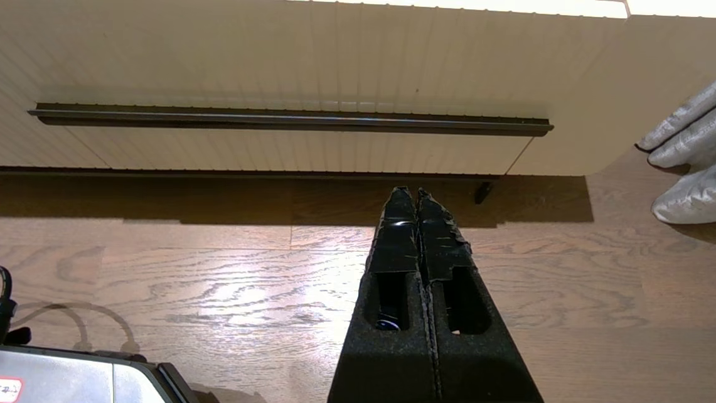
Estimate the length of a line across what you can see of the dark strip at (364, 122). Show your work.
Physical size: about 58.1 cm
Edge pixels: (30, 113), (552, 128)
Apparent size = sqrt((552 - 30)^2 + (128 - 113)^2) = 522 px
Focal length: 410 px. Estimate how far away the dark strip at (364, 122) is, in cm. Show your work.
Distance = focal length * physical size / apparent size = 410 * 58.1 / 522 = 45.6 cm
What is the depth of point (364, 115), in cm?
45.9
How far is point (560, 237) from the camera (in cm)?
72.7
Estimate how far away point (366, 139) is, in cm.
51.6
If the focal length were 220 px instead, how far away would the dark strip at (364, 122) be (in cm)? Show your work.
Distance = focal length * physical size / apparent size = 220 * 58.1 / 522 = 24.5 cm
